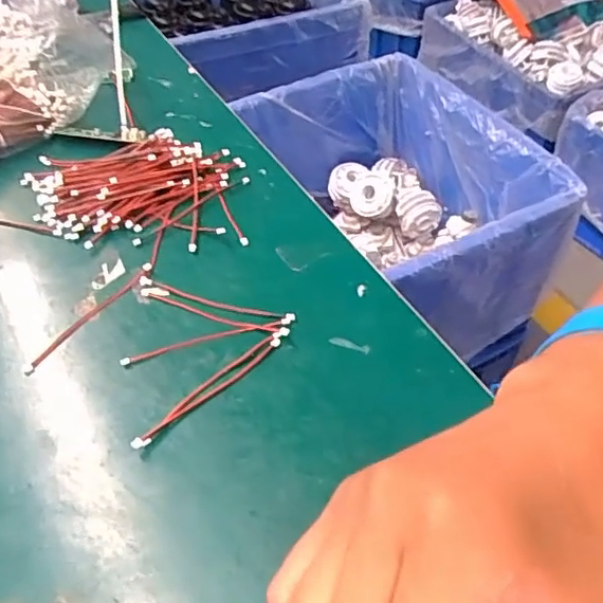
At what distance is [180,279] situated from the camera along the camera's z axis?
0.428m

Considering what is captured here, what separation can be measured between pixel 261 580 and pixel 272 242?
9.09 inches

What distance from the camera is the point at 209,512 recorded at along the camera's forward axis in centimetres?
32.1

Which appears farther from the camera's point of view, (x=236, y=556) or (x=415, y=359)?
(x=415, y=359)

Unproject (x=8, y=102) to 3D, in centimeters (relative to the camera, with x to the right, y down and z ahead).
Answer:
(-23.9, -16.3, 51.0)

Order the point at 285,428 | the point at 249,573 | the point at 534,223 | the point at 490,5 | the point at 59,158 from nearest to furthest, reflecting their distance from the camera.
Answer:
the point at 249,573 < the point at 285,428 < the point at 59,158 < the point at 534,223 < the point at 490,5

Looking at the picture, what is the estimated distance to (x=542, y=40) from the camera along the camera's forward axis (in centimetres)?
138.2

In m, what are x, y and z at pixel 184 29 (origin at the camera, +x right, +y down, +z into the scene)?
(-0.219, -0.511, 1.172)

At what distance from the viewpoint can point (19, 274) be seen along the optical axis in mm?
433

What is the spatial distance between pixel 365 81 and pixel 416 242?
256 mm

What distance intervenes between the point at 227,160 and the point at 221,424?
0.787 ft

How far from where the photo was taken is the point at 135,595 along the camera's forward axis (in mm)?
295

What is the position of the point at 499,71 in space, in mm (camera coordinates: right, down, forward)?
(467, -542, 1470)

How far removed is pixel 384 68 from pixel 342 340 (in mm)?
675

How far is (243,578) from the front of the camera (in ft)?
0.977

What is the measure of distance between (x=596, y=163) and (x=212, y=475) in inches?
47.46

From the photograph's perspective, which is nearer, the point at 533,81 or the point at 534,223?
the point at 534,223

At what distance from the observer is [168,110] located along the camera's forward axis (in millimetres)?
567

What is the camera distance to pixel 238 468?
0.336 meters

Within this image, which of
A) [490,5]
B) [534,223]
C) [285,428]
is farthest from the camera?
[490,5]

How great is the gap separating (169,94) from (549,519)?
53.2 cm

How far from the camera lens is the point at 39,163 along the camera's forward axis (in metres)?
0.511
